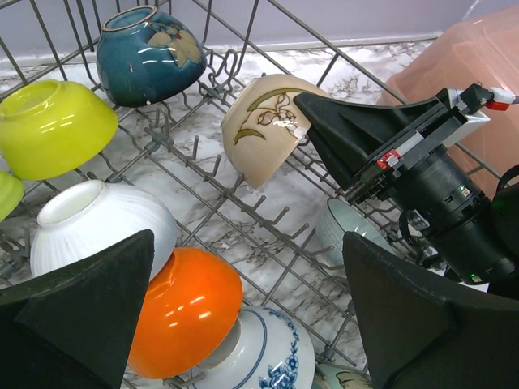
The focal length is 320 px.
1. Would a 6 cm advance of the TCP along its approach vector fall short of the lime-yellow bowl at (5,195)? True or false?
True
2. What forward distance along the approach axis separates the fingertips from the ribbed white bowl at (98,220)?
5.5 cm
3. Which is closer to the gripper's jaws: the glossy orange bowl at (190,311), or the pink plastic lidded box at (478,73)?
The glossy orange bowl
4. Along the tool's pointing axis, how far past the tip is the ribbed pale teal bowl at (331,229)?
10.5 cm
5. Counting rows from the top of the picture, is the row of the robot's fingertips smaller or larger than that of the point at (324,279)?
Smaller
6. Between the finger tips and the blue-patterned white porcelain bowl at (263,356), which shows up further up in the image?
The finger tips
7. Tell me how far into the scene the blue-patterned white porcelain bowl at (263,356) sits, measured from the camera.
23.9 cm
